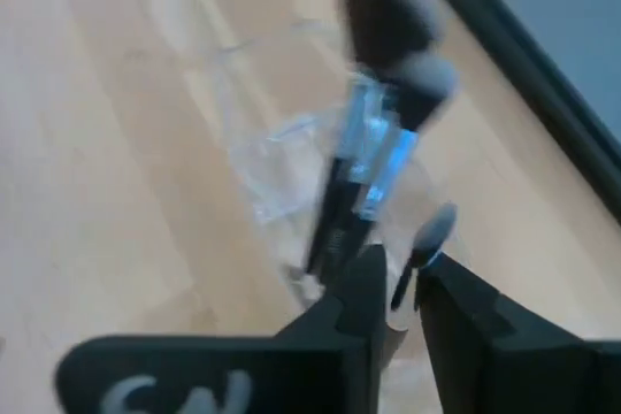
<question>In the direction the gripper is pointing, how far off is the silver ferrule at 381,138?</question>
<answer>The approach depth from the fingertips to the silver ferrule at 381,138 is about 5.5 centimetres.</answer>
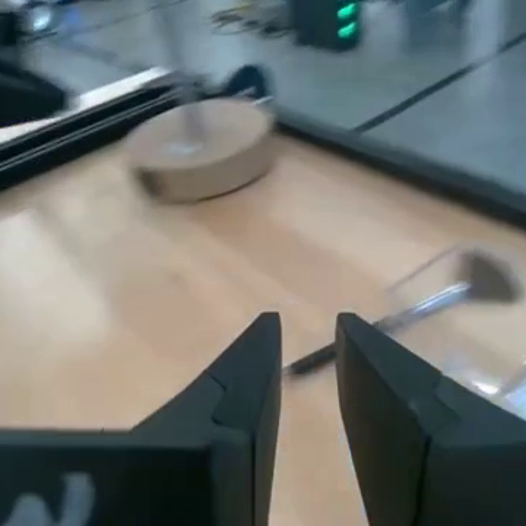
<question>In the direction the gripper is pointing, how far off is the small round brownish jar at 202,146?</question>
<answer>The approach depth from the fingertips to the small round brownish jar at 202,146 is about 33.1 centimetres.</answer>
